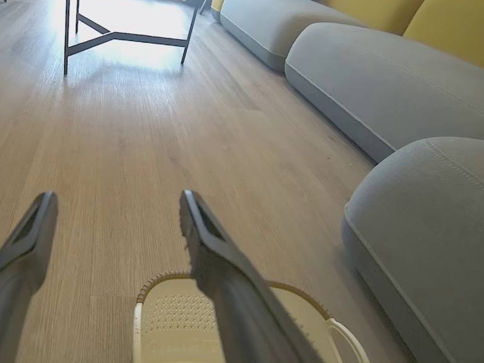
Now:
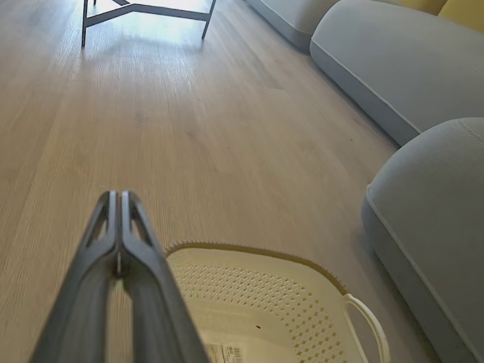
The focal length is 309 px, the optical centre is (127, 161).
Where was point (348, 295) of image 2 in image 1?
[330, 319]
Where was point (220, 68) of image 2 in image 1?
[200, 92]
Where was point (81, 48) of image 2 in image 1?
[64, 76]
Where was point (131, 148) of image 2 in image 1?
[115, 175]
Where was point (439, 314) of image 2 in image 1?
[422, 331]
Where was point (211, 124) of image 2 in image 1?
[193, 147]
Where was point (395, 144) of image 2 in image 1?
[371, 161]
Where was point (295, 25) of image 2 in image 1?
[270, 48]
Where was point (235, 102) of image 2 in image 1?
[216, 125]
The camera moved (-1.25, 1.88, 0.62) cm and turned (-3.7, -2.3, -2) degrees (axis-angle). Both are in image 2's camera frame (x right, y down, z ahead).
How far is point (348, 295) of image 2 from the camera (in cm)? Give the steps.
Match in image 1: (330, 319)
Lens distortion: too large to triangulate
Depth ≈ 42.5 cm
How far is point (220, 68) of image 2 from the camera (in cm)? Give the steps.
Match in image 1: (200, 92)
Lens distortion: small
With the camera's turn undone = (200, 92) rotated by (3.7, 2.3, 2) degrees = (217, 73)
Parallax in y = 73 - 68 = 5 px, too small to triangulate
Depth ≈ 136.5 cm
